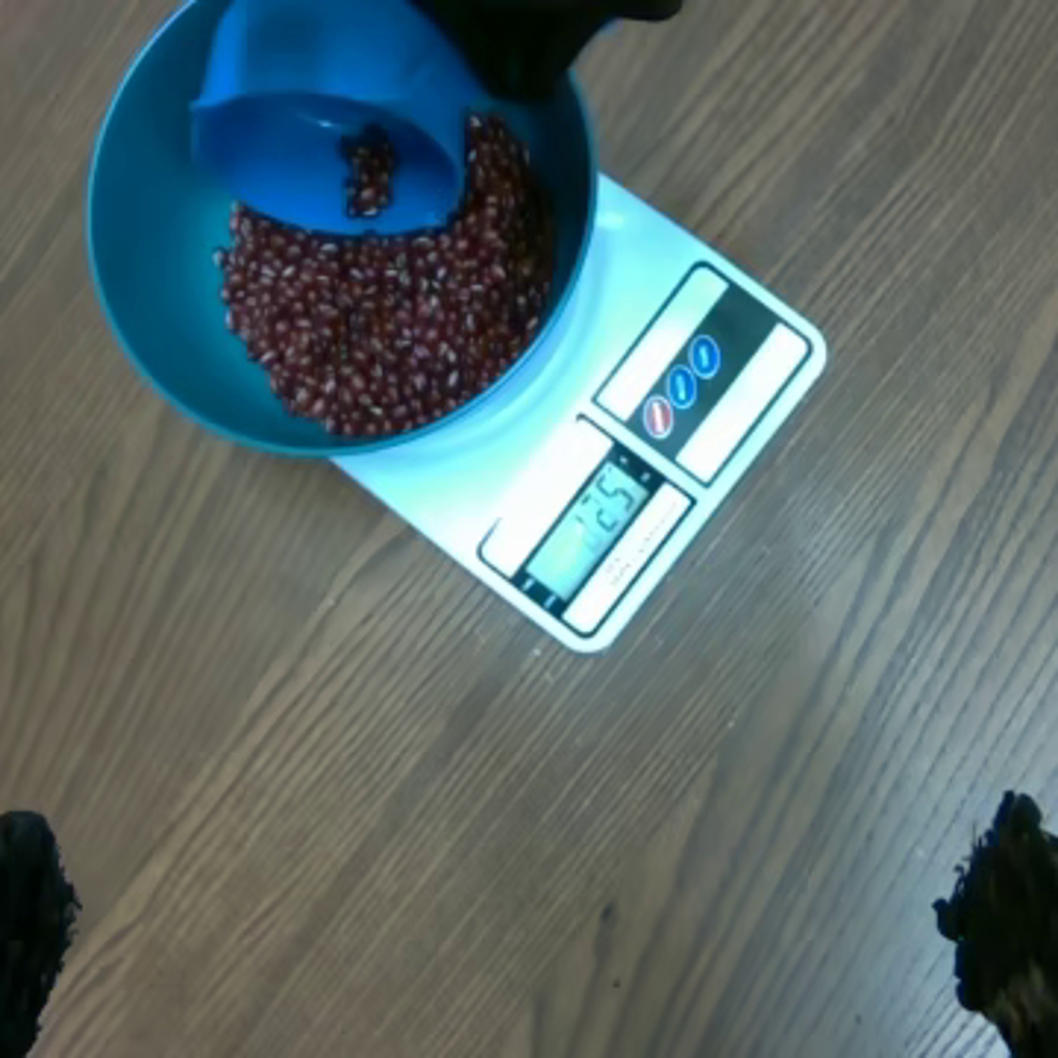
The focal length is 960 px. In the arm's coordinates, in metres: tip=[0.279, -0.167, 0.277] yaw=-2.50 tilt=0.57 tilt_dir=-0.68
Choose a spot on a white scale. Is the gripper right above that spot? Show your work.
White scale: pixel (565, 489)
Where the gripper would land: (641, 684)
Offset right in the image ~ -0.027 m
Offset up in the image ~ 0.074 m
Image right, in the arm's axes = (cos(yaw), sin(yaw)) = (cos(-2.50), sin(-2.50)) = (-0.801, -0.598)
Image up, in the arm's axes = (-sin(yaw), cos(yaw)) = (0.598, -0.801)
Move = offset right * image right + offset up * image up = -0.027 * (-0.801, -0.598) + 0.074 * (0.598, -0.801) = (0.066, -0.043) m
New position = tip + move = (0.279, -0.167) + (0.066, -0.043) = (0.345, -0.210) m
Distance to move = sqrt(0.066**2 + (-0.043)**2) = 0.079 m
Lined up (within 0.02 m)? 0.079 >= 0.02, so no
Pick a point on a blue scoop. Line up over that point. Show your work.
Blue scoop: pixel (330, 69)
Where the gripper would land: (641, 684)
Offset right in the image ~ -0.080 m
Offset up in the image ~ 0.177 m
Image right, in the arm's axes = (cos(yaw), sin(yaw)) = (cos(-2.50), sin(-2.50)) = (-0.801, -0.598)
Image up, in the arm's axes = (-sin(yaw), cos(yaw)) = (0.598, -0.801)
Move = offset right * image right + offset up * image up = -0.080 * (-0.801, -0.598) + 0.177 * (0.598, -0.801) = (0.170, -0.094) m
New position = tip + move = (0.279, -0.167) + (0.170, -0.094) = (0.449, -0.261) m
Distance to move = sqrt(0.170**2 + (-0.094)**2) = 0.194 m
Already lined up (within 0.02 m)? 0.194 >= 0.02, so no
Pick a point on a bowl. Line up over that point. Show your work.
Bowl: pixel (154, 195)
Where the gripper would land: (641, 684)
Offset right in the image ~ -0.165 m
Offset up in the image ~ 0.170 m
Image right, in the arm's axes = (cos(yaw), sin(yaw)) = (cos(-2.50), sin(-2.50)) = (-0.801, -0.598)
Image up, in the arm's axes = (-sin(yaw), cos(yaw)) = (0.598, -0.801)
Move = offset right * image right + offset up * image up = -0.165 * (-0.801, -0.598) + 0.170 * (0.598, -0.801) = (0.234, -0.038) m
New position = tip + move = (0.279, -0.167) + (0.234, -0.038) = (0.513, -0.205) m
Distance to move = sqrt(0.234**2 + (-0.038)**2) = 0.237 m
Already lined up (within 0.02 m)? 0.237 >= 0.02, so no
